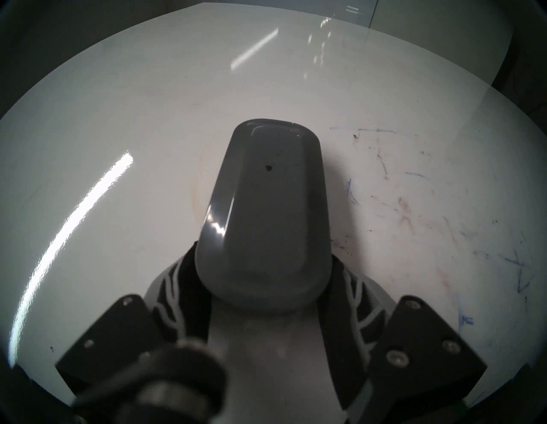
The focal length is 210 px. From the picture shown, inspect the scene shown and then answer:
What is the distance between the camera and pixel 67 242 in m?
0.10

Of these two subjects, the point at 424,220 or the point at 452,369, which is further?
the point at 424,220

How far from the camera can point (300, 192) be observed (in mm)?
104

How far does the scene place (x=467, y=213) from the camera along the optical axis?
0.15 meters

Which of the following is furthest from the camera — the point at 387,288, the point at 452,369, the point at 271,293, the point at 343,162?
the point at 343,162

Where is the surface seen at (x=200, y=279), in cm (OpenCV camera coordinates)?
(-3.1, 2.9, 8.7)

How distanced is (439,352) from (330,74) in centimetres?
30.2

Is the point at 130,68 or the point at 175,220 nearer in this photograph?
the point at 175,220

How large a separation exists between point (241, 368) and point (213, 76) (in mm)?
265

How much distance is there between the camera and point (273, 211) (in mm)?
97

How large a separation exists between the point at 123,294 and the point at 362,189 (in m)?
0.16

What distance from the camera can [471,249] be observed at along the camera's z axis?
128mm

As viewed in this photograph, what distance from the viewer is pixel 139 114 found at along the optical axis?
17.2 centimetres

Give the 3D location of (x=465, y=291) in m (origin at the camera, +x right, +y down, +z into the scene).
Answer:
(0.124, 0.052, 0.110)

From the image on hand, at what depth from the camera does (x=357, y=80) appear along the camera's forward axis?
254mm

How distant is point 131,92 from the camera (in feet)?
0.63

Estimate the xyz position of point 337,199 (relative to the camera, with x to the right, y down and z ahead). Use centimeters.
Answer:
(4.4, -0.7, 14.0)

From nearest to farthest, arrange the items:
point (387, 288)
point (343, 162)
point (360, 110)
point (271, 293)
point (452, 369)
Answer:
point (452, 369)
point (271, 293)
point (387, 288)
point (343, 162)
point (360, 110)

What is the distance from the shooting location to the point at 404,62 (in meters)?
0.34

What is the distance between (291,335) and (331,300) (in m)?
0.03

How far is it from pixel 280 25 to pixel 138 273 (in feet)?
1.67

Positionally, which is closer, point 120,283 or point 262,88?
point 120,283

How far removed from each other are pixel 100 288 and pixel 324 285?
0.364 feet
